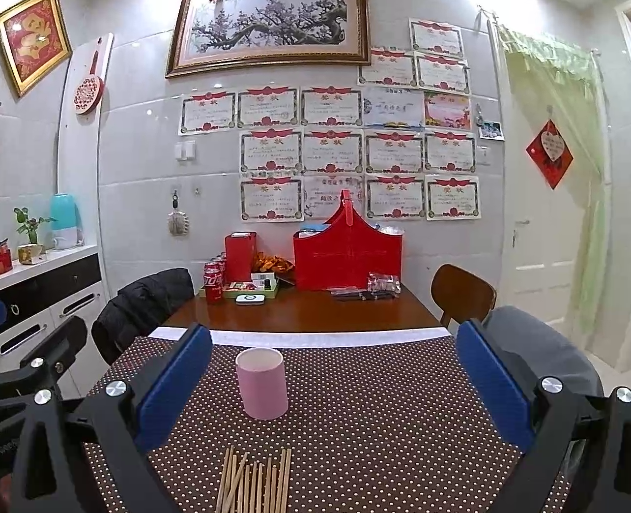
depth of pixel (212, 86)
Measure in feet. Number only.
3.9

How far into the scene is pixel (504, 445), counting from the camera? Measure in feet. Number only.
1.1

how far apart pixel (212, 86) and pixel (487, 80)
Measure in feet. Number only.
4.4

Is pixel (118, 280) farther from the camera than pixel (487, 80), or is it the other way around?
pixel (118, 280)

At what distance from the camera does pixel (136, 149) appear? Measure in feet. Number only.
4.1

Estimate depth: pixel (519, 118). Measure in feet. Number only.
4.1

